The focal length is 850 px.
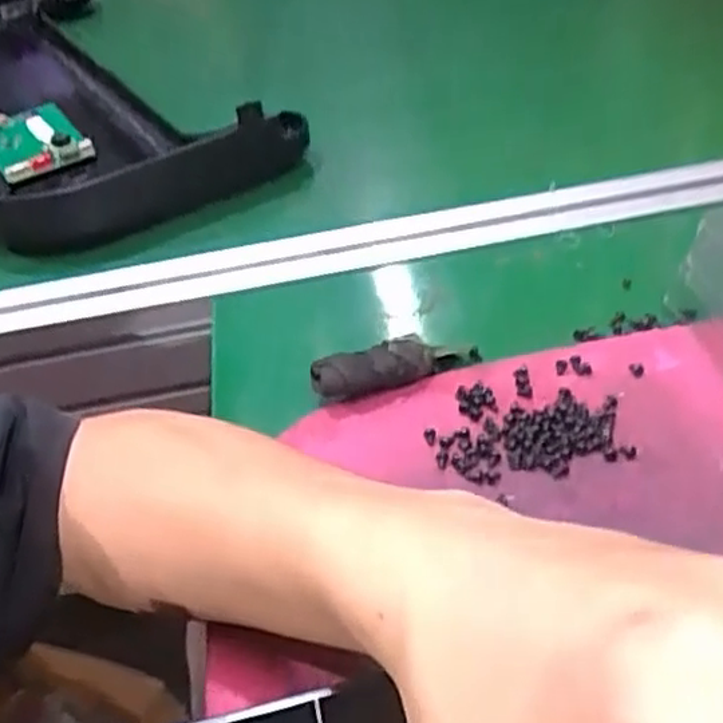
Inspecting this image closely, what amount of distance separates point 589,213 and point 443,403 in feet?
0.56

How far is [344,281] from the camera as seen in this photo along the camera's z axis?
0.44m

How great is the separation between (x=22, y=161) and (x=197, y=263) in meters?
0.19

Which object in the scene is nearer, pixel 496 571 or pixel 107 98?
pixel 496 571

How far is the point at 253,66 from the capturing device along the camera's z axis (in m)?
0.95

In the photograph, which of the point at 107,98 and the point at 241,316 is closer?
the point at 241,316

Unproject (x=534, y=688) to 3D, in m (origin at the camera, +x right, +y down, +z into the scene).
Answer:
(0.027, 0.051, 0.132)

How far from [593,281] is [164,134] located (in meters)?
0.32

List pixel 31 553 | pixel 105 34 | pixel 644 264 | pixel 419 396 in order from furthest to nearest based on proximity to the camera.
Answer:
pixel 105 34 → pixel 644 264 → pixel 419 396 → pixel 31 553

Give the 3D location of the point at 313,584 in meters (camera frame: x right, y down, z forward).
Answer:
(-0.011, 0.052, 0.198)

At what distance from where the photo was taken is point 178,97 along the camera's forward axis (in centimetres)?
107.2

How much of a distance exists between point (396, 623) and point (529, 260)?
0.28 meters

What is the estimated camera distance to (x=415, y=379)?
35.9cm

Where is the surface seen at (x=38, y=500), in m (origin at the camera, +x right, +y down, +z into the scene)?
(-0.114, 0.049, 0.302)

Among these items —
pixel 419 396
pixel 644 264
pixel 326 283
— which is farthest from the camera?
pixel 326 283

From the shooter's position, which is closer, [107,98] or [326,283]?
[326,283]

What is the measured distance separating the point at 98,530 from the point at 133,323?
0.20 metres

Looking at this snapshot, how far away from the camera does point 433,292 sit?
0.42 metres

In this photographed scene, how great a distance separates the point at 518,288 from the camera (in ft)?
1.35

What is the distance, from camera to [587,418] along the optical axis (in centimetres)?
32.8

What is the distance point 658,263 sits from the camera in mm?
396

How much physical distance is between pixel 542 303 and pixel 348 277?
0.331ft

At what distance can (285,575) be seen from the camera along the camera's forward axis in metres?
0.21
